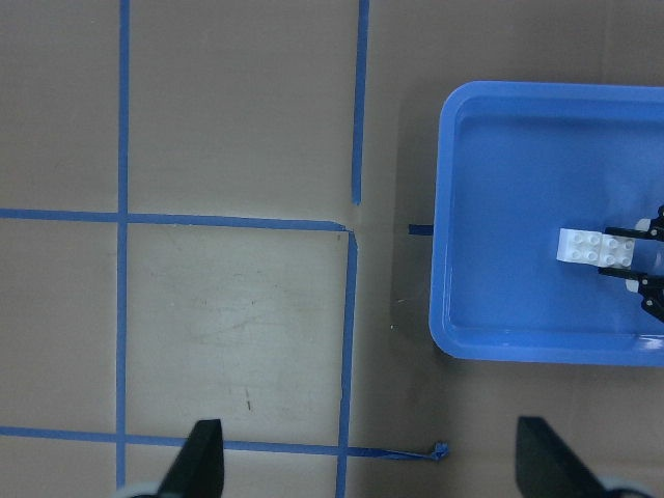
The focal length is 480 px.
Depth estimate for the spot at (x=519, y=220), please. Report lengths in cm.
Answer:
48.4
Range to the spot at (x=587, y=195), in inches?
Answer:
18.9
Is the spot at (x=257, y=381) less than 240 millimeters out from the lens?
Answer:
No
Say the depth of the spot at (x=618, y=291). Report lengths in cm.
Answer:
48.7
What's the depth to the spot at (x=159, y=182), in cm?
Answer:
49.9
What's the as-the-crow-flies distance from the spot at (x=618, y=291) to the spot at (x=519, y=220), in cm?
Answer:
12.5
